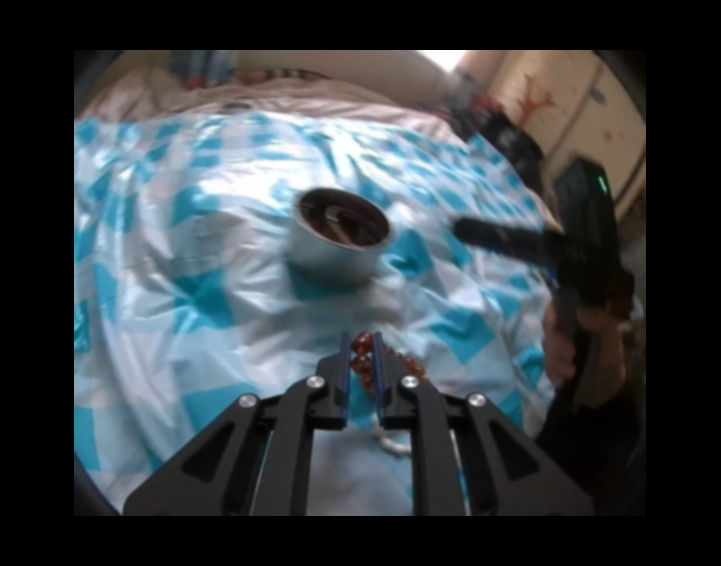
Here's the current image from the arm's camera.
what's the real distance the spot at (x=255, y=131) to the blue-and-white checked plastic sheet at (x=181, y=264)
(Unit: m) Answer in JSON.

{"value_m": 0.356}

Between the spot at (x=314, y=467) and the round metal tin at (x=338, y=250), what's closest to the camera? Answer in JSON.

{"value": "spot at (x=314, y=467)"}

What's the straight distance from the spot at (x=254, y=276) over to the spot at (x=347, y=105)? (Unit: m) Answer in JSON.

{"value_m": 0.722}

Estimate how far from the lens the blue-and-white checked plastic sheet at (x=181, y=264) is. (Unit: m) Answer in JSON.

{"value_m": 0.144}

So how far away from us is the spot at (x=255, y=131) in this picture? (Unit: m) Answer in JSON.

{"value_m": 0.335}

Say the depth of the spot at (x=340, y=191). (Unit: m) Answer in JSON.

{"value_m": 0.222}

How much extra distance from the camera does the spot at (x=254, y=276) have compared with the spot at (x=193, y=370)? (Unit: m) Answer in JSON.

{"value_m": 0.066}

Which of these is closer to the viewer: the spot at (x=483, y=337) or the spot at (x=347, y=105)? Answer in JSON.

{"value": "spot at (x=483, y=337)"}

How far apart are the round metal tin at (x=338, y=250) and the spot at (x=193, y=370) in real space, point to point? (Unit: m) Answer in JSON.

{"value_m": 0.135}

